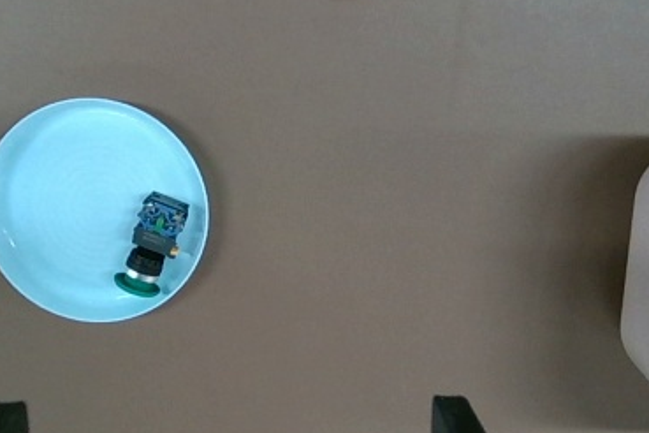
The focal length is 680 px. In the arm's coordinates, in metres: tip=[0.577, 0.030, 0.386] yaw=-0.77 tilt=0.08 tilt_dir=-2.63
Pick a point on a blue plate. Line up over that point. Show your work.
Blue plate: at (71, 173)
Spot straight below the gripper: (277, 149)
Gap right in the image ≈ -0.168 m
Gap up in the image ≈ -0.017 m
Image right, in the arm's axes = (cos(yaw), sin(yaw)) = (cos(-0.77), sin(-0.77)) = (0.718, -0.696)
Image up, in the arm's axes = (-sin(yaw), cos(yaw)) = (0.696, 0.718)
Move = gap right · image right + gap up · image up = -0.168 · (0.718, -0.696) + (-0.017) · (0.696, 0.718) = (-0.132, 0.105) m
Target = tip + move = (0.577, 0.030) + (-0.132, 0.105) = (0.445, 0.135) m
Length of the move = √((-0.132)² + 0.105²) = 0.169 m
Lined up to begin with (within 0.02 m)? 0.169 ≥ 0.02, so no
